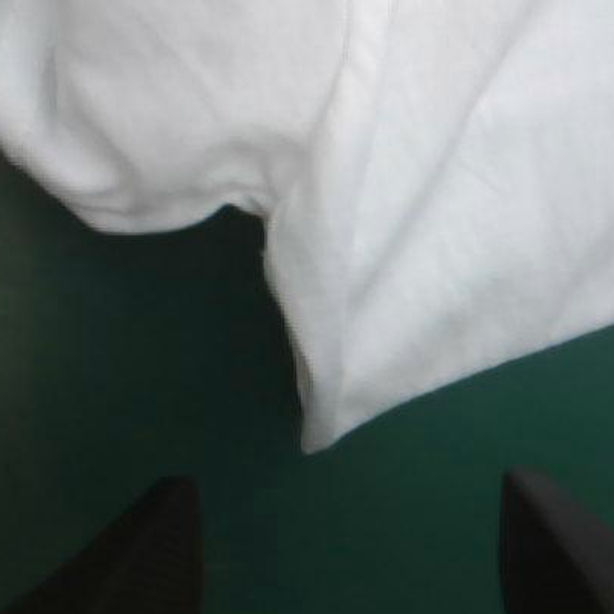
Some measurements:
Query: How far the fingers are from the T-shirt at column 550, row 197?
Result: about 8 cm
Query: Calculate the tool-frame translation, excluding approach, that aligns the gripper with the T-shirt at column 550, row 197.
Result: 4 cm to the right and 4 cm up
